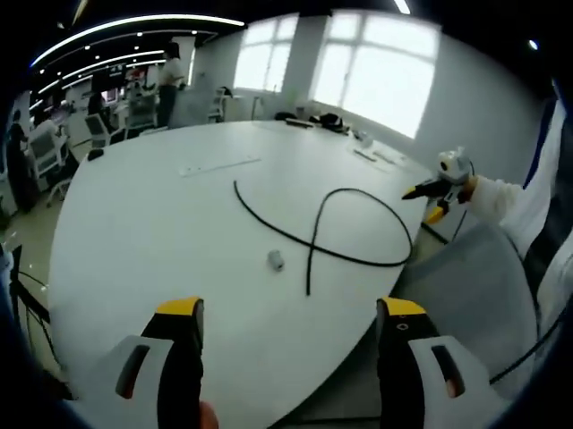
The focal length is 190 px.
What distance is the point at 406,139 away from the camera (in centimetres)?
188.6

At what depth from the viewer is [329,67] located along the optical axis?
212.1 cm

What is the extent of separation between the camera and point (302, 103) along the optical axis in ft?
8.77

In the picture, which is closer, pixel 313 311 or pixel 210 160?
pixel 313 311

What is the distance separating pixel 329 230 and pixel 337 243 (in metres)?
0.04

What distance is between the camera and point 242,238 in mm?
355

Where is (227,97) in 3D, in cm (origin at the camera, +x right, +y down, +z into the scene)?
(-106.8, -205.7, 271.6)

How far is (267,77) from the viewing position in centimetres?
287.7

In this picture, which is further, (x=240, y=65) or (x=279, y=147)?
(x=240, y=65)

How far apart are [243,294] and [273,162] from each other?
20.20 inches

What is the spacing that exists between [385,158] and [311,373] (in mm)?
1325

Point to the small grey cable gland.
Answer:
(276, 259)

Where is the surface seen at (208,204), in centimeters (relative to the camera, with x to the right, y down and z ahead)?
(-18.8, -2.7, 41.2)

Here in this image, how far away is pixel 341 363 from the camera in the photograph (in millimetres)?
201

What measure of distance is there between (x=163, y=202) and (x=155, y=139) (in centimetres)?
58.1

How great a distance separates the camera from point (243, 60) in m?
3.03

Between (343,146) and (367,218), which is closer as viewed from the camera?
(367,218)

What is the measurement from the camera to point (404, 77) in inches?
60.36
